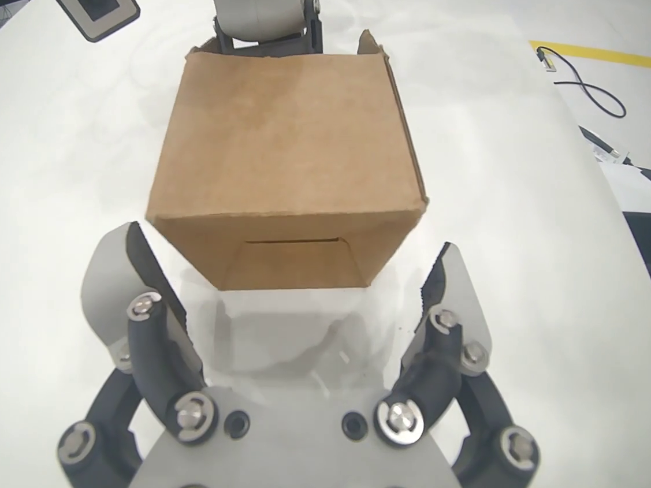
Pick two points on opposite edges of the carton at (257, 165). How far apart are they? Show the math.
Actual size ≈ 8.4 cm
Edge pixels: (157, 171), (415, 156)
Apparent size = sqrt((415 - 157)^2 + (171 - 156)^2) = 258 px
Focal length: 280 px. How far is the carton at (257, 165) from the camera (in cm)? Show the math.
Distance = focal length * actual size / apparent size = 280 * 8.4 / 258 = 9.1 cm
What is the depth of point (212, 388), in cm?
6.3
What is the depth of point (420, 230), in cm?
16.6
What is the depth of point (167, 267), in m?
0.156
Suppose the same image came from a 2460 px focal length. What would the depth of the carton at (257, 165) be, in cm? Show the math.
Distance = focal length * actual size / apparent size = 2460 * 8.4 / 258 = 80.1 cm
